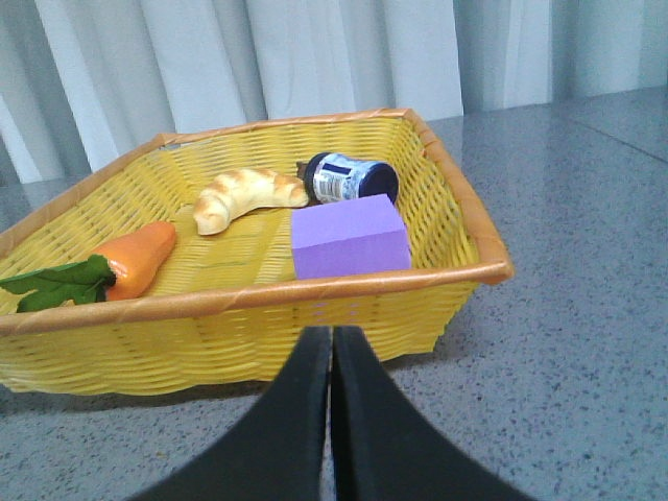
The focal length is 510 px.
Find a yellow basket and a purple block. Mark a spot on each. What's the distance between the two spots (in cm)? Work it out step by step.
Yellow basket: at (221, 317), depth: about 22.3 cm
Purple block: at (349, 237), depth: about 26.3 cm
Offset across the image: about 6.7 cm
Depth offset = 26.3 - 22.3 = 4.0 cm
Distance = sqrt(offset across the image^2 + depth offset^2) = sqrt(6.7^2 + 4.0^2) = 7.8 cm
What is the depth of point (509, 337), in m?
0.29
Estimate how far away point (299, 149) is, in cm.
56.1
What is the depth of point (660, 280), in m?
0.32
